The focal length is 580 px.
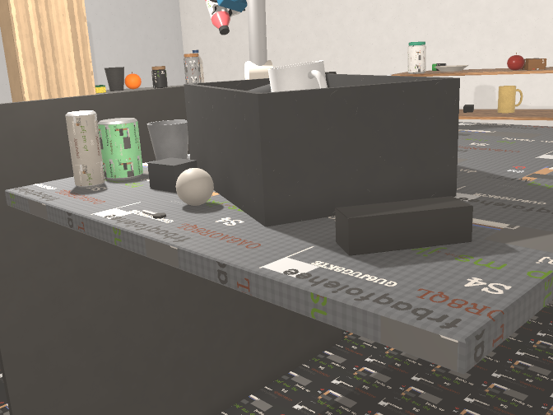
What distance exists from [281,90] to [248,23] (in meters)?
0.53

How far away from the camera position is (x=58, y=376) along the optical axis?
1374 mm

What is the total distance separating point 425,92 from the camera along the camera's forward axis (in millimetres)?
801

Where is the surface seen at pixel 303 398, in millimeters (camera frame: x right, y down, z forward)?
(84, 602, 1835)

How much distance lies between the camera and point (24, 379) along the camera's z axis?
131.3cm

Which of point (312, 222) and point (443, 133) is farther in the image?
point (443, 133)

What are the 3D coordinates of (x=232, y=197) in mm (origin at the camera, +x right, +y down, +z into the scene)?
(-66, -16, 878)

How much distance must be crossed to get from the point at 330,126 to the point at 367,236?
0.19 m

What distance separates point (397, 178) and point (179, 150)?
53.3cm

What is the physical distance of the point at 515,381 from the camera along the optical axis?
1879mm

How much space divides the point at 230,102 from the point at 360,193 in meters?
0.22

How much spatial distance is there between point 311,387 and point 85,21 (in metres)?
1.66

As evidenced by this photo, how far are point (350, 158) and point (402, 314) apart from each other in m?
0.33

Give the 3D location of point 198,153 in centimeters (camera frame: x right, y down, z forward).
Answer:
(-13.9, -9.6, 104.0)

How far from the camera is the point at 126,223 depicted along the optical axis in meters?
0.80

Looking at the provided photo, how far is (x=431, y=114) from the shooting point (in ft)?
2.67

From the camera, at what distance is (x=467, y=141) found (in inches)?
52.35

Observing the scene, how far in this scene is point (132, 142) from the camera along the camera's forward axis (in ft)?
3.58

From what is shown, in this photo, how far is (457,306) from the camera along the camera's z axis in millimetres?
502
